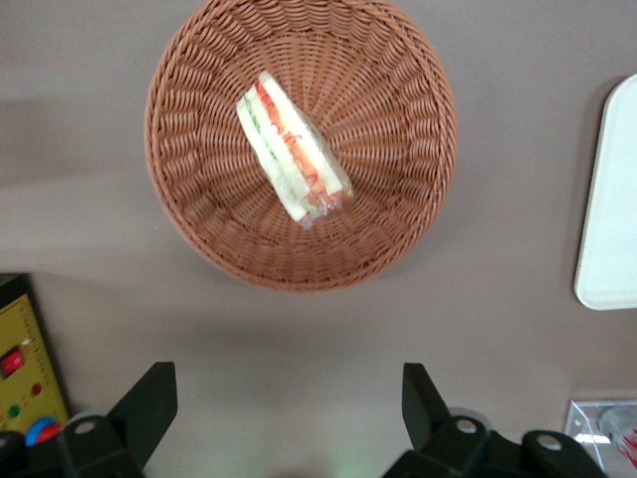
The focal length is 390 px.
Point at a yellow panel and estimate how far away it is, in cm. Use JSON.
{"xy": [25, 368], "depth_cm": 45.3}
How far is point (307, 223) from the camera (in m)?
0.300
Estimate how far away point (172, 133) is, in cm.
37.1
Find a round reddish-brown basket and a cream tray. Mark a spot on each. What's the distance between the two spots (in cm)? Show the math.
Round reddish-brown basket: pixel (398, 209), depth ≈ 40.5 cm
Cream tray: pixel (608, 199), depth ≈ 42.6 cm
Gap in the image plane ≈ 23.9 cm
Depth gap = 42.6 - 40.5 = 2.1 cm
Straight-line distance = sqrt(gap in the image plane^2 + depth gap^2) = sqrt(23.9^2 + 2.1^2) = 24.0 cm
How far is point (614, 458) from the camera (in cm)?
55.2
